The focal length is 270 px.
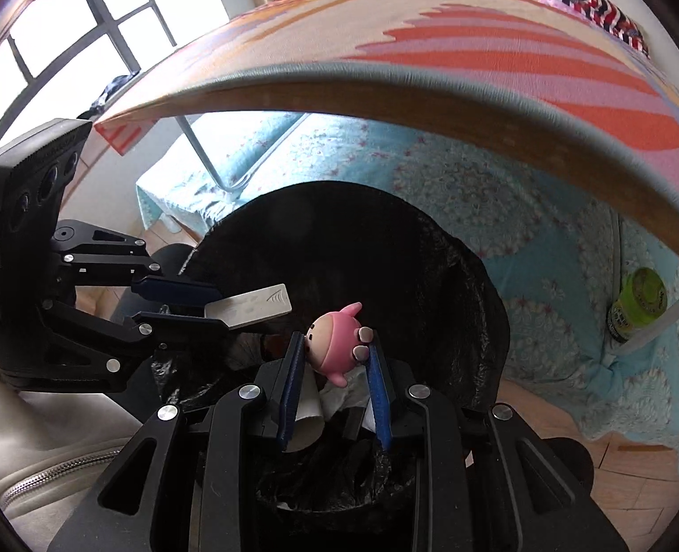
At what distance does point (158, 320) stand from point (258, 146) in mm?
515

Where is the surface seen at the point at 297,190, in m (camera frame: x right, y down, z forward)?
(-0.031, -0.064, 0.197)

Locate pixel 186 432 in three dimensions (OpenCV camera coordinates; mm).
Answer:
(-45, 46, 62)

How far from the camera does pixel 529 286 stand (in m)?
0.271

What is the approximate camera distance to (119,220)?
109.9cm

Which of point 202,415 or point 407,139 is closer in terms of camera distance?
point 202,415

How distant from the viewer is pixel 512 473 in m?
0.041

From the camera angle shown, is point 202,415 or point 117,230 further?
point 117,230

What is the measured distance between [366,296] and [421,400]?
166 mm

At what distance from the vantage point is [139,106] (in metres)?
0.131

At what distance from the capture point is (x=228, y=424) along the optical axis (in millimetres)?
62

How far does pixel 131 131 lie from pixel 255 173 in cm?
25.7

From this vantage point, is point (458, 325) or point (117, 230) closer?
point (458, 325)

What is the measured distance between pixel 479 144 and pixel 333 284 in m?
0.202

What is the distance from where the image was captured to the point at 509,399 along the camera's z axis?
0.256m

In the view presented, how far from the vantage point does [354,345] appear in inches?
4.33

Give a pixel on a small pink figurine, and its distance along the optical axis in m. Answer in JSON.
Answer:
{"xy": [336, 341], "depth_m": 0.109}

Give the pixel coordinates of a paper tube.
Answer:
[307, 412]

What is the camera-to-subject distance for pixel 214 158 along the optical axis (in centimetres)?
53.0
